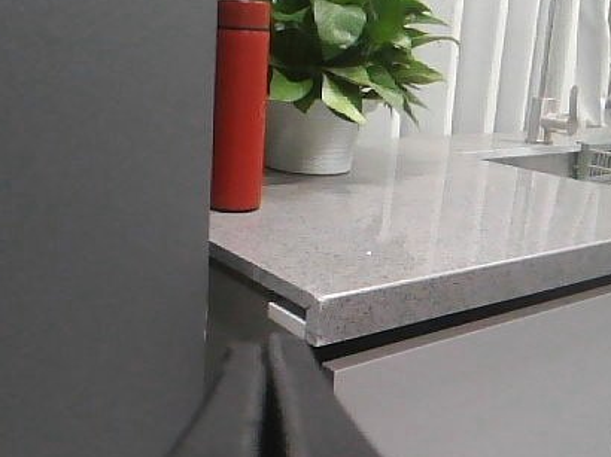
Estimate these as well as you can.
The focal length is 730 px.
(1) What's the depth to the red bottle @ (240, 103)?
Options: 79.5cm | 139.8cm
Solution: 79.5cm
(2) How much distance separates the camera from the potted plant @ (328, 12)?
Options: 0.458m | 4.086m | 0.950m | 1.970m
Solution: 0.950m
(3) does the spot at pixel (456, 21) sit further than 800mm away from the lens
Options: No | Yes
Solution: Yes
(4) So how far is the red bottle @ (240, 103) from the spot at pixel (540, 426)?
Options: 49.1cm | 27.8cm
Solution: 49.1cm
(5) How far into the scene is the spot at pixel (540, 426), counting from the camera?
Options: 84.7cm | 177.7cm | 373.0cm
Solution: 84.7cm
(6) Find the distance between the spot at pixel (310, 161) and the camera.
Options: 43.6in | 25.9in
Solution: 43.6in
